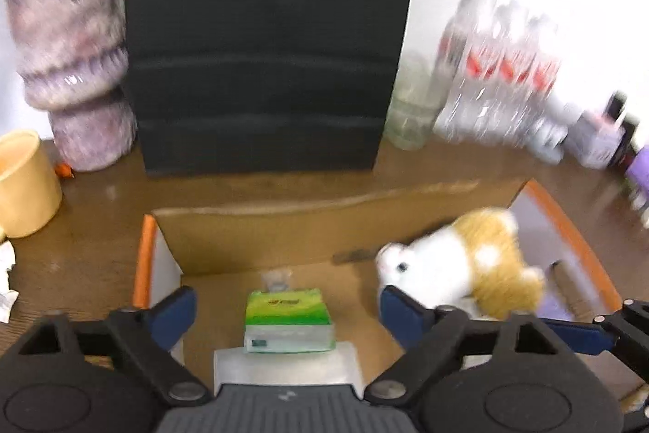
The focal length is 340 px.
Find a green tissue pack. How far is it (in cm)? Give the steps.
Location: (289, 320)
Edges: (245, 323), (330, 320)
Apparent size = √((330 − 245)² + (323 − 320)²) = 85 px
Real size ≈ 4.6 cm
Distance = focal length × real size ÷ apparent size = 340 × 4.6 ÷ 85 = 18.4 cm
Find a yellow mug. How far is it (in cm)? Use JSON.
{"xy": [13, 179], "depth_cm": 24.1}
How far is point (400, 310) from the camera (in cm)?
11.7
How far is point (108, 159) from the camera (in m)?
0.357
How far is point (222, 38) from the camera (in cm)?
26.9
